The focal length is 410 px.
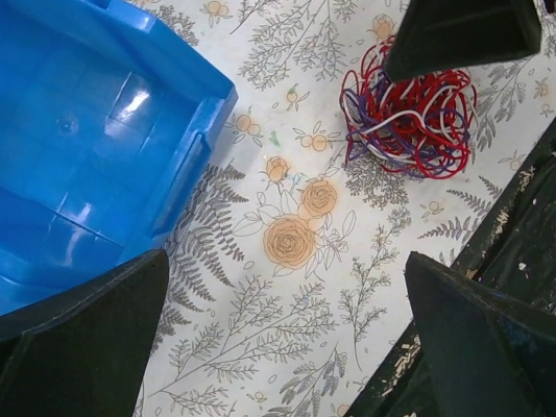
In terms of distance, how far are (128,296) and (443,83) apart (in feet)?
0.814

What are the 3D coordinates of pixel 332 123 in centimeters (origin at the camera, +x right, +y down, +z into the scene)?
(4.2, -6.6, 31.9)

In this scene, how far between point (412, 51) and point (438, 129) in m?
0.088

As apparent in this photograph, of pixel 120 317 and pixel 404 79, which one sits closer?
pixel 120 317

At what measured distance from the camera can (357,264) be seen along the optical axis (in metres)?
0.316

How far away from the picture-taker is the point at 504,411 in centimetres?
8.1

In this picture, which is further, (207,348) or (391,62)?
(207,348)

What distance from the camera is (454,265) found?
0.318 meters

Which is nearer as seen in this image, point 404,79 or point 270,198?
point 404,79

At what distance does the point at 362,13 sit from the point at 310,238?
182 millimetres

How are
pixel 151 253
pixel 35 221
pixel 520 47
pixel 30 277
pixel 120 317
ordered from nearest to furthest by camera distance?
1. pixel 120 317
2. pixel 151 253
3. pixel 520 47
4. pixel 30 277
5. pixel 35 221

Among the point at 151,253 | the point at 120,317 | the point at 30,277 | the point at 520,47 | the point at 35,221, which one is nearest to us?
the point at 120,317

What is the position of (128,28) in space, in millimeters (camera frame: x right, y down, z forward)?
(-77, -93, 214)

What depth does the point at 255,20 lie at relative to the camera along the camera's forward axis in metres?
0.322

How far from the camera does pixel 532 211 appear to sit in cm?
31.9

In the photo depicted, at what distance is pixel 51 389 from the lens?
7.9 cm

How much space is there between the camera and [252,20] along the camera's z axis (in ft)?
1.055

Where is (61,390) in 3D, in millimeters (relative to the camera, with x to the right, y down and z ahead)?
(-43, 36, 82)

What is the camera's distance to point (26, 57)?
1.051 ft

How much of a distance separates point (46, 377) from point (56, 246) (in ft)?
0.857

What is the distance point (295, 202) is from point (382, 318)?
0.112 meters

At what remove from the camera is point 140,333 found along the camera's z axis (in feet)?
0.406

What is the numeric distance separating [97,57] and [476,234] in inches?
12.86
